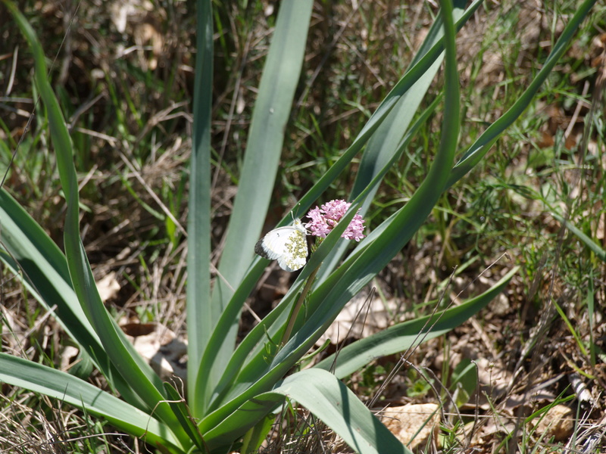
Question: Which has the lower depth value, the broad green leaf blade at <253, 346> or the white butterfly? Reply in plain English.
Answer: the white butterfly

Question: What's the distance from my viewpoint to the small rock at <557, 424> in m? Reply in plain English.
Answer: 0.442 meters from the camera.

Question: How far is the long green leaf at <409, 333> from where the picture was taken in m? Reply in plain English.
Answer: About 0.415 meters.

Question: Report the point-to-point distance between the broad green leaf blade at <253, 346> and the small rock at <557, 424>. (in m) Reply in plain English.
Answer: The distance is about 0.177 meters.

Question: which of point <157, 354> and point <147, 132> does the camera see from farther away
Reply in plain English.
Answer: It would be point <147, 132>.

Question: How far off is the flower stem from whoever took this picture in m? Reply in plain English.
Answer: That's 0.352 meters.

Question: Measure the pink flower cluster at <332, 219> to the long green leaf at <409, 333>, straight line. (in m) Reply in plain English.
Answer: Best guess: 0.102 meters.

